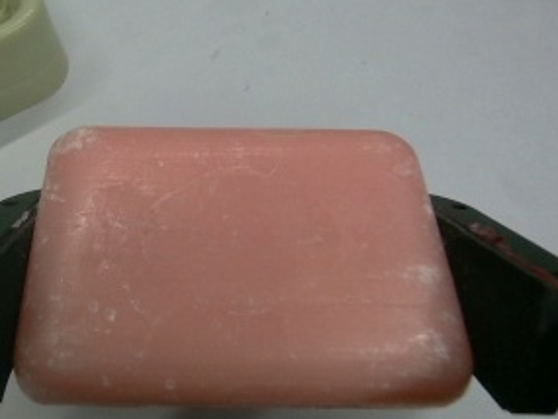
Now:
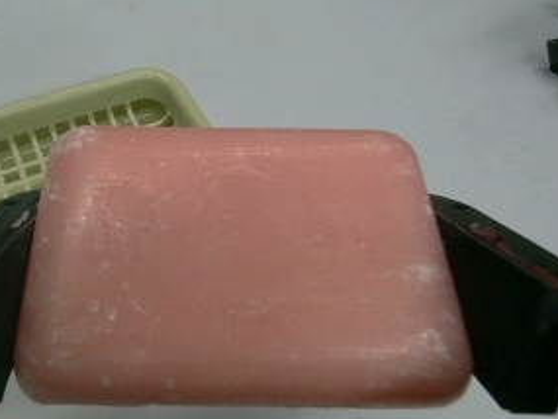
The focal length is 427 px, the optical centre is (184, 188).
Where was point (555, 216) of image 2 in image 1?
[445, 27]
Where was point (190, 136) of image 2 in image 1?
moved
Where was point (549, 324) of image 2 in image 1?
on the gripper
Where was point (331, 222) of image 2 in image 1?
moved
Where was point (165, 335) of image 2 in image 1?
moved
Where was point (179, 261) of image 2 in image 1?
moved
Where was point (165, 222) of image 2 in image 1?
moved
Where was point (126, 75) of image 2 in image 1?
out of view
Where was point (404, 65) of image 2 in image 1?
out of view
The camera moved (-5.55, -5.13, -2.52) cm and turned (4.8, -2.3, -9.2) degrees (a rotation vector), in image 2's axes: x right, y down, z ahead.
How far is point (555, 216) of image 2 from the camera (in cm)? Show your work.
Same point in image 1: (445, 27)
Lens distortion: small
Without the rotation = (445, 27) rotated by (-4.8, 2.3, 9.2) degrees = (482, 108)
Shift in y = 108 − 216 = -108 px
Pixels from centre = 108 − 188 = -80 px
Depth = (focal length × move down − pixels from centre × move ahead) ÷ shift = (427 × (-5.13) − (-80) × (-2.52)) ÷ (-108) = (-2190.51 − 201.6) ÷ (-108) = -2392.11 ÷ (-108) = 22.1 cm
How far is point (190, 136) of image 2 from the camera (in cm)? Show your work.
Same point in image 1: it moved, so can't triangulate
Depth ≈ 8.4 cm
